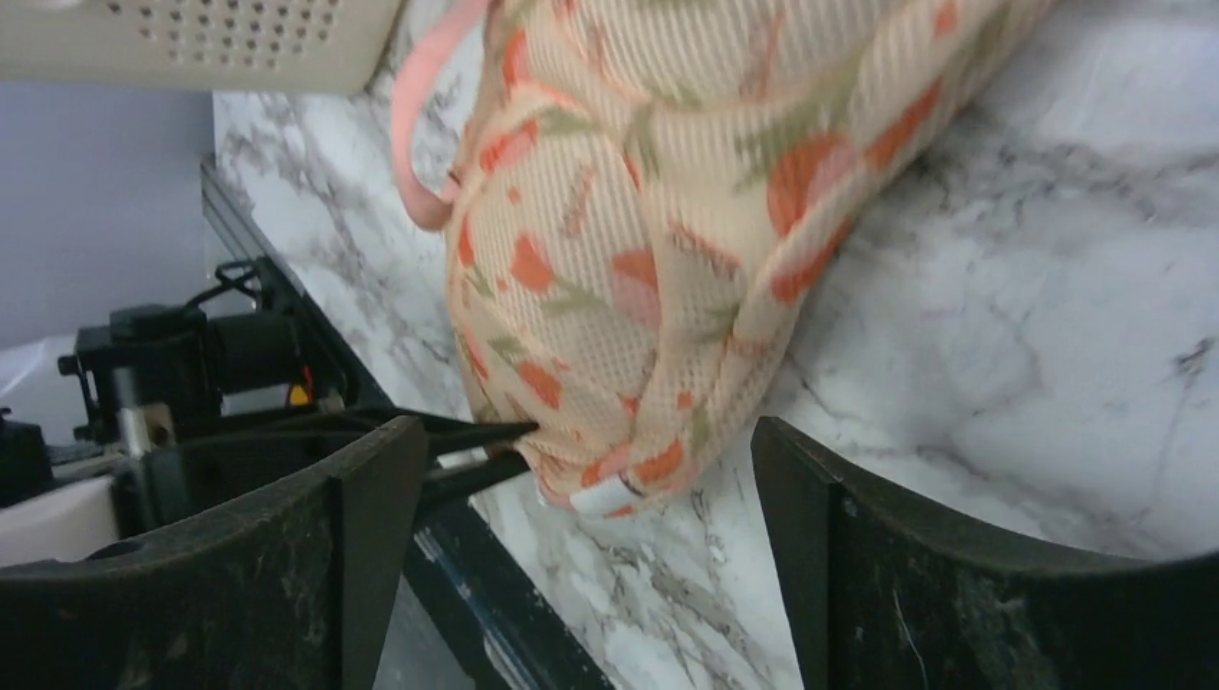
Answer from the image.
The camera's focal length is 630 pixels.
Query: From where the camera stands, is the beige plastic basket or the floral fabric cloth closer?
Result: floral fabric cloth
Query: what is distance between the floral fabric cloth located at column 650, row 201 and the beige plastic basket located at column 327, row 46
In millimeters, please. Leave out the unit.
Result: 237
